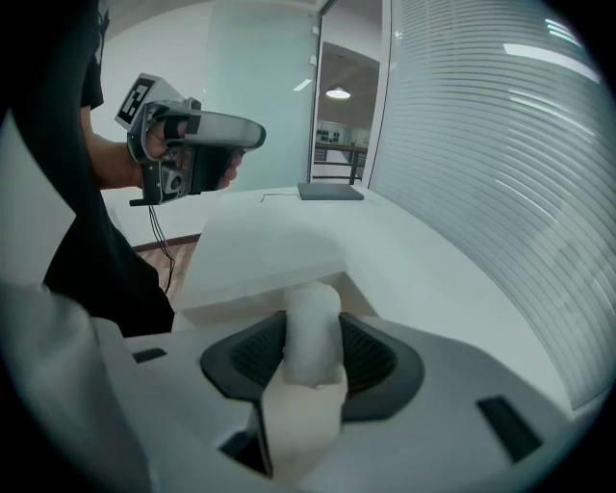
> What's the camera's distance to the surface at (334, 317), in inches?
Estimated at 3.8 inches.
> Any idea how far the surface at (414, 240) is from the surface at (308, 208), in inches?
About 11.5 inches, straight-line.
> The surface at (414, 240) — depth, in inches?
11.8 inches or so.
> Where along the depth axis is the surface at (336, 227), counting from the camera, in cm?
Estimated at 33.2 centimeters.
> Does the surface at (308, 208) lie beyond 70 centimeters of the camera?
no
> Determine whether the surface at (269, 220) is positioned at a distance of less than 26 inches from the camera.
yes
